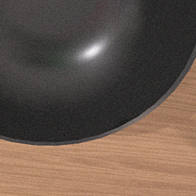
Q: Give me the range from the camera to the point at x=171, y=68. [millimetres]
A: Looks like 195 millimetres.
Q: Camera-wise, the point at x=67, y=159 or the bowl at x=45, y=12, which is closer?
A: The bowl at x=45, y=12 is closest.
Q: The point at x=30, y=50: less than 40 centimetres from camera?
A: Yes.
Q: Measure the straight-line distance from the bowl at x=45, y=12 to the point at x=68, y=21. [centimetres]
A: Approximately 1.6 centimetres.
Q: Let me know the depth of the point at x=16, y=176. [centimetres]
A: 31.6 centimetres.
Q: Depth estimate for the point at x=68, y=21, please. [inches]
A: Roughly 8.8 inches from the viewpoint.
